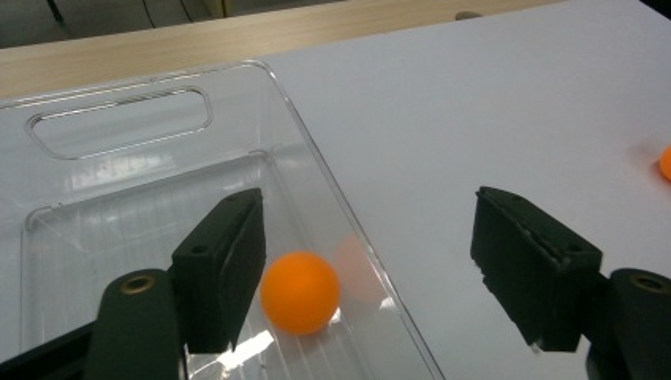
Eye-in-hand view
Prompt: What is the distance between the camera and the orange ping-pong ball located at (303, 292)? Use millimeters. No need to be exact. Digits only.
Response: 163

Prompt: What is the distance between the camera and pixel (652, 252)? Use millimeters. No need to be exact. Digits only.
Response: 245

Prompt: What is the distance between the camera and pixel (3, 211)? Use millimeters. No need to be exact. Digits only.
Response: 198

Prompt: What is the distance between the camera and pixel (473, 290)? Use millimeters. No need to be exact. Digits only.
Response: 214

